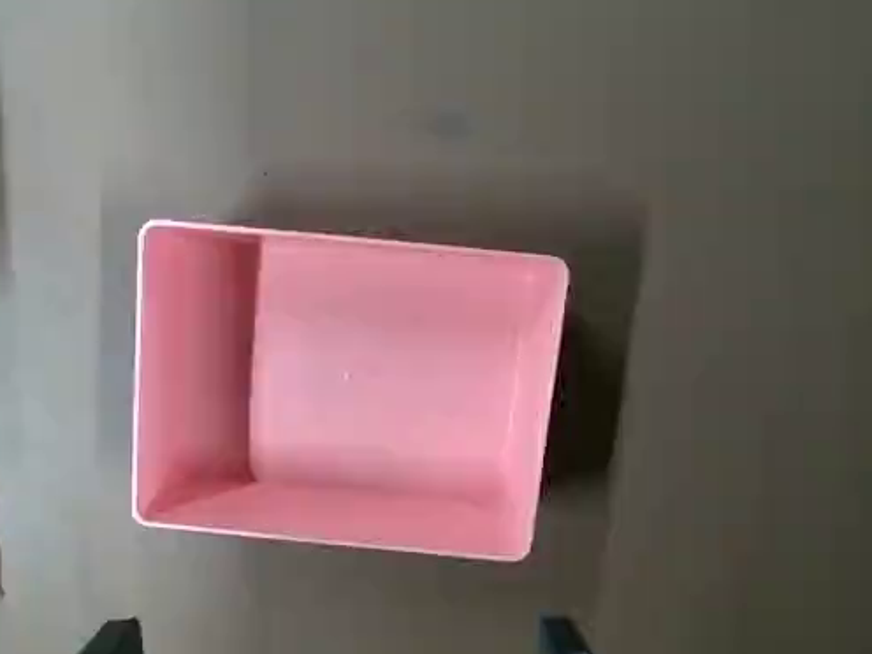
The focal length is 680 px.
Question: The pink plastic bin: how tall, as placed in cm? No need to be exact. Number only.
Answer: 9

